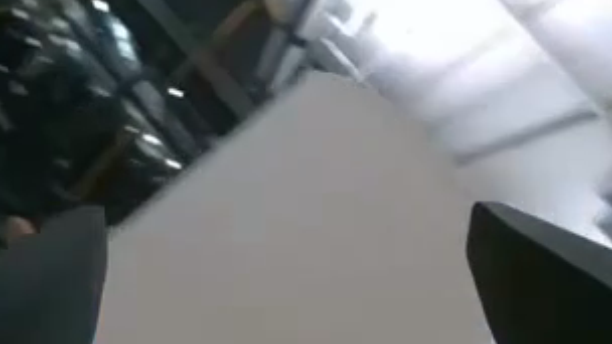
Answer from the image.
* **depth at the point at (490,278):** 10.5cm.
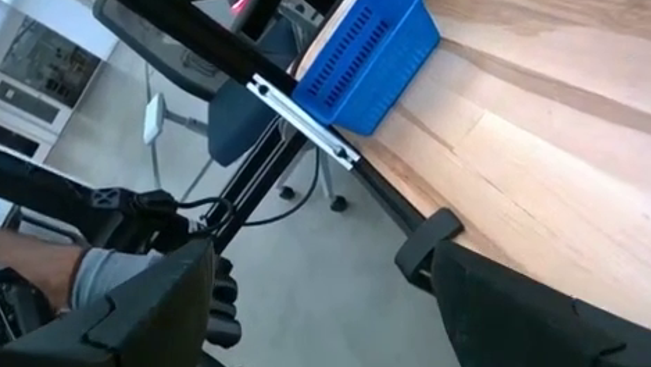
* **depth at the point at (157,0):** 43.3cm.
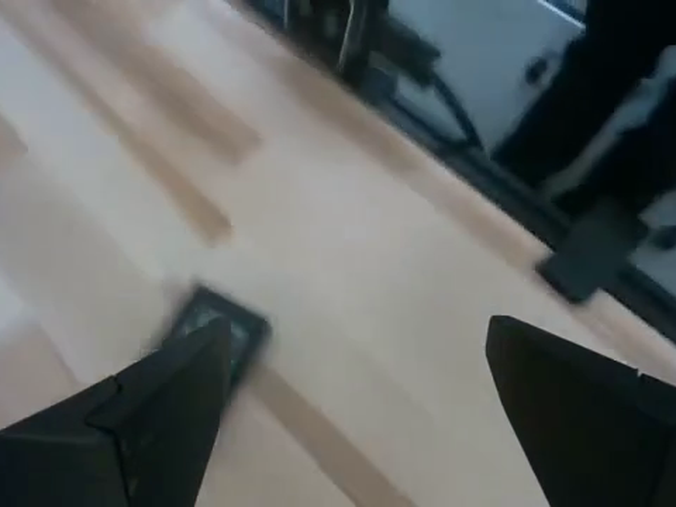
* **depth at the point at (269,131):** 23.2cm.
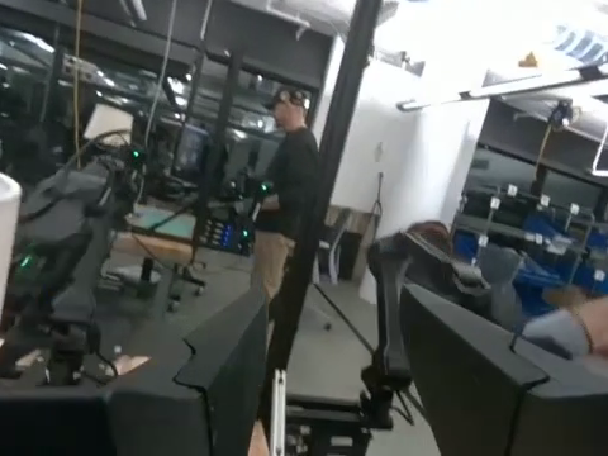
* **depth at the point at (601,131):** 510.9cm.
